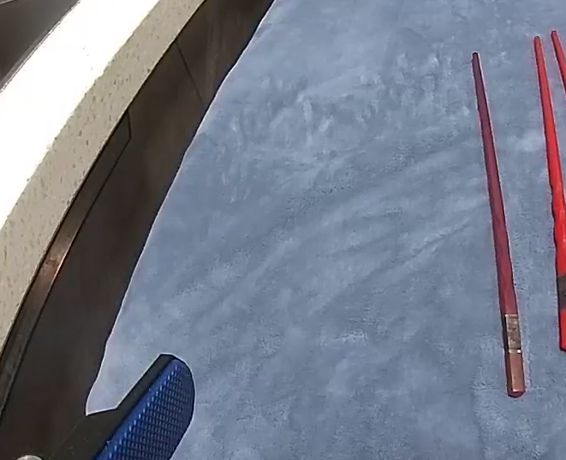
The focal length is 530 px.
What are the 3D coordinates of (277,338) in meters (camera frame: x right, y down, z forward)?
(-0.004, 0.056, 0.270)

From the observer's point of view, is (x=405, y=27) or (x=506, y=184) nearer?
(x=506, y=184)

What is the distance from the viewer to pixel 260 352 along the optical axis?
0.879ft

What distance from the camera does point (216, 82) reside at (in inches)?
20.68

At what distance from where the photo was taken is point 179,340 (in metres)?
0.287

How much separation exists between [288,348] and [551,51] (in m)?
0.276

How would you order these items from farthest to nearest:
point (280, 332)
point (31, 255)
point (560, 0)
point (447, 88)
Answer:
1. point (560, 0)
2. point (447, 88)
3. point (31, 255)
4. point (280, 332)

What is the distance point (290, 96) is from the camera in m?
0.373

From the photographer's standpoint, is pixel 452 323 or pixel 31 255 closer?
pixel 452 323

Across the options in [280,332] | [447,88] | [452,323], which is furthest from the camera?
[447,88]

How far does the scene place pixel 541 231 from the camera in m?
0.255

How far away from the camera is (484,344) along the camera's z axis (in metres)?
0.233

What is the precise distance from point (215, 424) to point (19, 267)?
0.483ft

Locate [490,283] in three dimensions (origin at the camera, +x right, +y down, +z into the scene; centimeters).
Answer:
(10.3, 2.8, 24.9)

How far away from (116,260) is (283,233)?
144mm

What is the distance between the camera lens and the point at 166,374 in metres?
0.107

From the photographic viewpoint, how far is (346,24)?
0.408 meters

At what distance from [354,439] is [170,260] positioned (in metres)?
0.156

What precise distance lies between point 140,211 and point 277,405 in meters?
0.211

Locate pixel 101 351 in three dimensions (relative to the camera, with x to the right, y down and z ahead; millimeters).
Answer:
(-133, 86, 357)

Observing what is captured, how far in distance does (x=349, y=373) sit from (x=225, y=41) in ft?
1.304

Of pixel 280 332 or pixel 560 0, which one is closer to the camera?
pixel 280 332

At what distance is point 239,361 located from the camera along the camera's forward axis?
269mm
